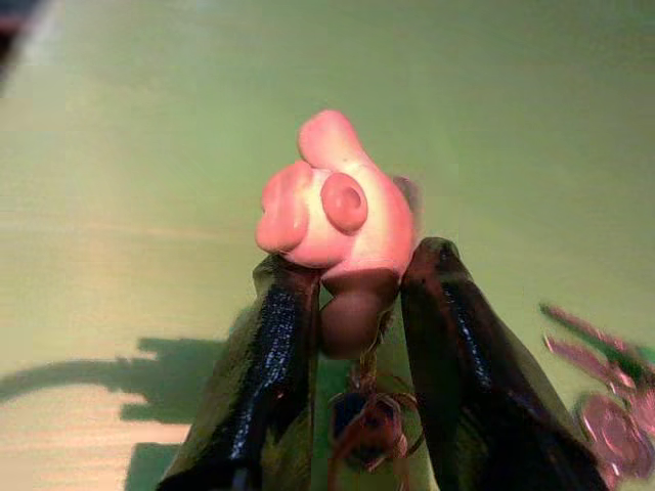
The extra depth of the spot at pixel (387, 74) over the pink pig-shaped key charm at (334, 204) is 12 centimetres.
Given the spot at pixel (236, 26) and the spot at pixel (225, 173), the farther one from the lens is the spot at pixel (236, 26).
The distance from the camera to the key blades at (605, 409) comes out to 13 centimetres.
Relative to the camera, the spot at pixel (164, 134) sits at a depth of 15 centimetres.
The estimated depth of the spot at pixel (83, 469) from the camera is 9 centimetres.
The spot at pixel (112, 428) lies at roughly 10 centimetres from the camera.
